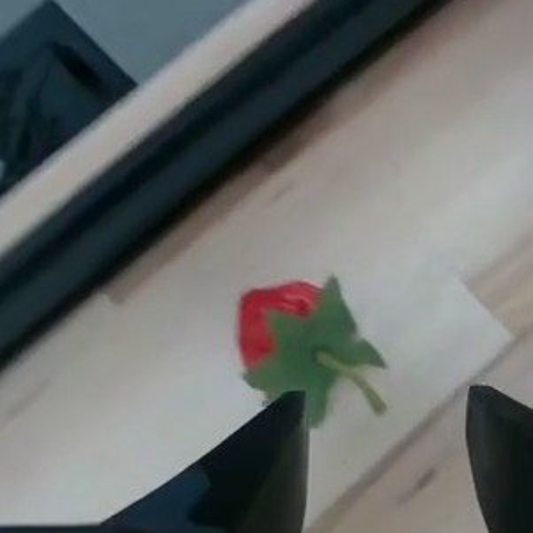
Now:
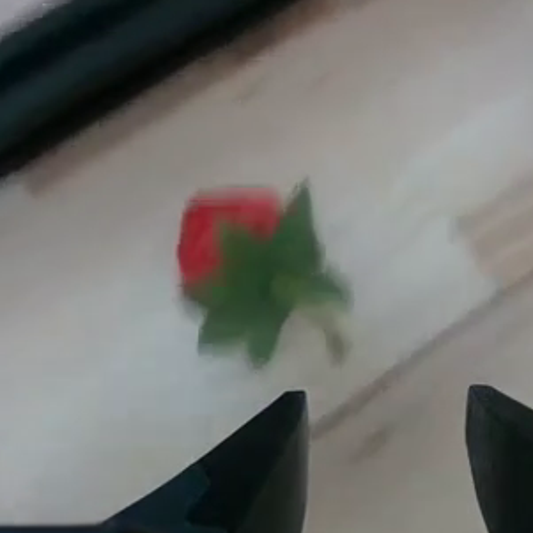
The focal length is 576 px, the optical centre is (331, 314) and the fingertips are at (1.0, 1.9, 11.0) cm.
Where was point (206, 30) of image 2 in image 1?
[240, 154]
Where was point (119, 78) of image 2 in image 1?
[175, 205]
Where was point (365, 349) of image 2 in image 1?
[403, 402]
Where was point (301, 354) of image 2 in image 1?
[348, 411]
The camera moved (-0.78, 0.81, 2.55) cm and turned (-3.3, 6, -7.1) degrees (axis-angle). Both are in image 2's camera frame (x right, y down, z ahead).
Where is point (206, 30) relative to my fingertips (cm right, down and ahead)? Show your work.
Same point in image 1: (240, 154)
Lens distortion: small
Without the rotation = (240, 154) rotated by (3.3, -6, 7.1) degrees = (198, 100)
Shift in y = 100 - 30 = 70 px
Pixels from centre = 100 - 314 = -214 px
Depth = (focal length × move down - pixels from centre × move ahead) / shift = (576 × 0.81 - (-214) × 2.55) / 70 = (466.56 - (-545.7)) / 70 = 1012.26 / 70 = 14.5 cm
Right of the camera = (x - centre x) × depth / focal length = (206 - 331) × 14.5 / 576 = -3.1 cm
Down from the camera = (y - centre y) × depth / focal length = (30 - 314) × 14.5 / 576 = -7.1 cm
From the fingertips = (right, down, depth) - fingertips = (-3.1, -7.1, 14.5) - (1.0, 1.9, 11.0) = (-4.1, -9.0, 3.5) cm
Would the fingertips close on that exact spot? no
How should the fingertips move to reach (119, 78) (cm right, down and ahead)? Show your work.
Same point in image 1: (175, 205)
Lens distortion: small
Without the rotation = (175, 205) rotated by (3.3, -6, 7.1) degrees = (123, 143)
Shift in y = 143 - 78 = 65 px
Pixels from centre = 143 - 314 = -171 px
Depth = (focal length × move down - pixels from centre × move ahead) / shift = (576 × 0.81 - (-171) × 2.55) / 65 = (466.56 - (-436.05)) / 65 = 902.61 / 65 = 13.9 cm
Right of the camera = (x - centre x) × depth / focal length = (119 - 331) × 13.9 / 576 = -5.1 cm
Down from the camera = (y - centre y) × depth / focal length = (78 - 314) × 13.9 / 576 = -5.7 cm
From the fingertips = (right, down, depth) - fingertips = (-5.1, -5.7, 13.9) - (1.0, 1.9, 11.0) = (-6.1, -7.6, 2.9) cm
Would the fingertips close on that exact spot? no
